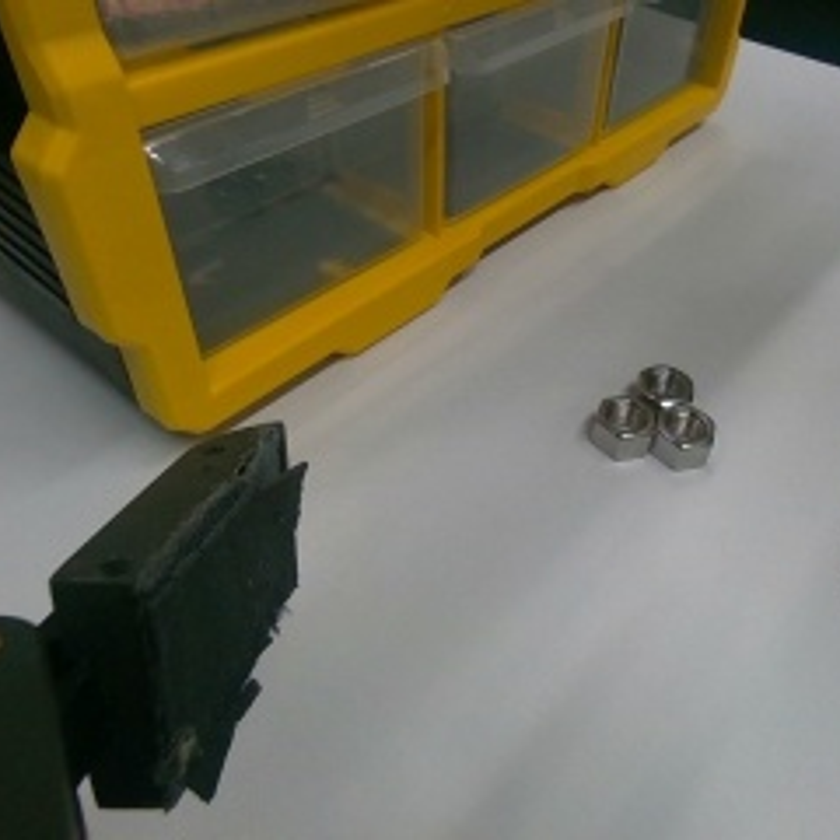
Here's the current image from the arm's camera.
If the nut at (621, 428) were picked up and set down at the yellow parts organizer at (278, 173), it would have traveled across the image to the left.
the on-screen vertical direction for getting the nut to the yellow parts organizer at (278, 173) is up
